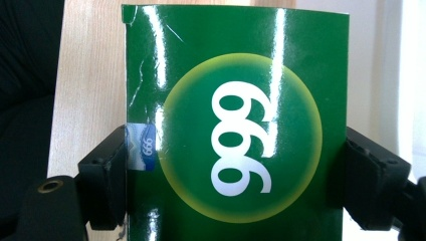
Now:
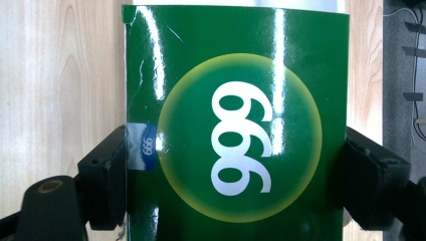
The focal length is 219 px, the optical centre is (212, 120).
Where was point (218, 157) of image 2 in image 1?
moved
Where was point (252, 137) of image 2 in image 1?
moved
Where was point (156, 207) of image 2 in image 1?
moved
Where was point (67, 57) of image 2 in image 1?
hidden
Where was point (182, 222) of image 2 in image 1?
moved
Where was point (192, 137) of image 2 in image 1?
moved
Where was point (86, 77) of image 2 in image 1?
hidden
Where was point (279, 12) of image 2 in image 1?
moved
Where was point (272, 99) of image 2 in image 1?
moved
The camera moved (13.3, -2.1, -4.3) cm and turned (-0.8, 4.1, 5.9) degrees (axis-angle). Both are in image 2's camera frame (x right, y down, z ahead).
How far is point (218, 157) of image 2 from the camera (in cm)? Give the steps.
In image 1: it moved, so can't triangulate
Depth ≈ 7.7 cm
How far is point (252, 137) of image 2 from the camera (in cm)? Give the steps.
In image 1: it moved, so can't triangulate
Depth ≈ 7.7 cm
